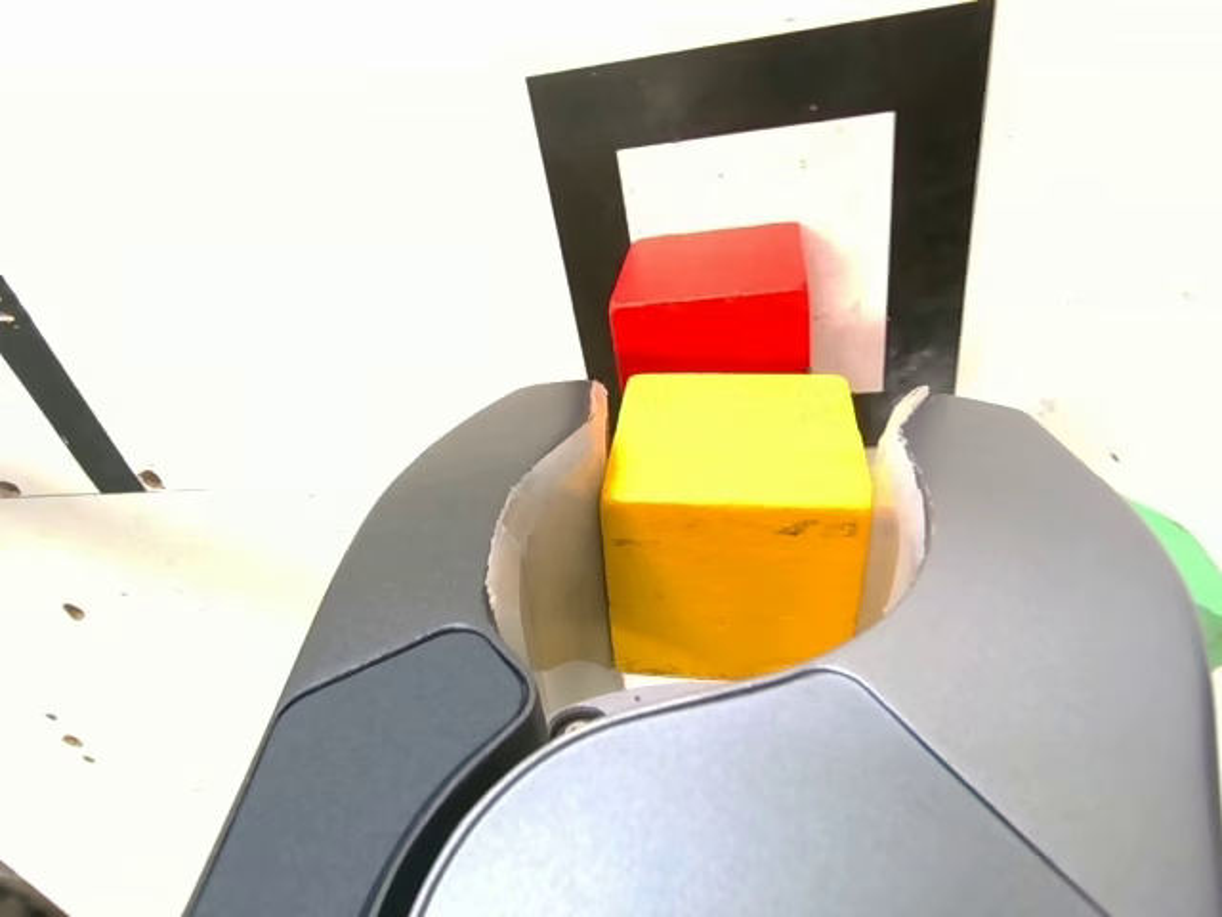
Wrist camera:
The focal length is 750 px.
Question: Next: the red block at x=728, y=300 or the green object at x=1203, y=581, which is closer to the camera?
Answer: the red block

